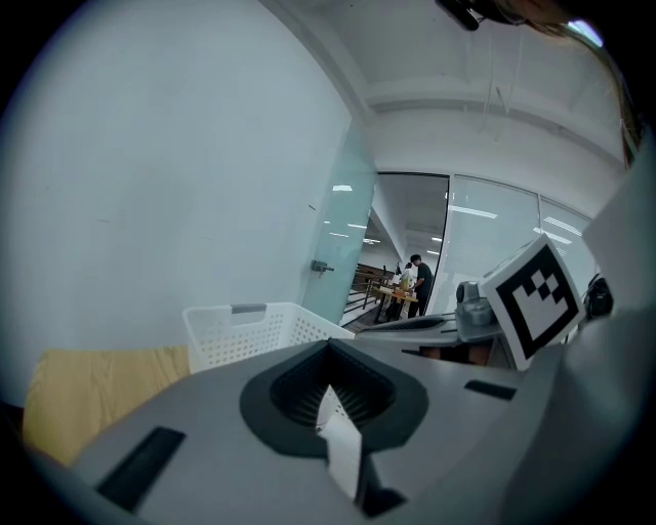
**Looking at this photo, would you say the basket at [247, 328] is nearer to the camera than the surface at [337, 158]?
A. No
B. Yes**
B

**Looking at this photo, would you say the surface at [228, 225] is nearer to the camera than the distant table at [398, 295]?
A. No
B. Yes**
B

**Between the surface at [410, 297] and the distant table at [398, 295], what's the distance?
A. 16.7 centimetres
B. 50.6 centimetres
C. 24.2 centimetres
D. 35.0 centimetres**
C

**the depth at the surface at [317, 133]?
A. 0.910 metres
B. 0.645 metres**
A

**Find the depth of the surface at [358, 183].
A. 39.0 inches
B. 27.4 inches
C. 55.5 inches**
C

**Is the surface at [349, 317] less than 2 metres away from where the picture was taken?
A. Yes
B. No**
B

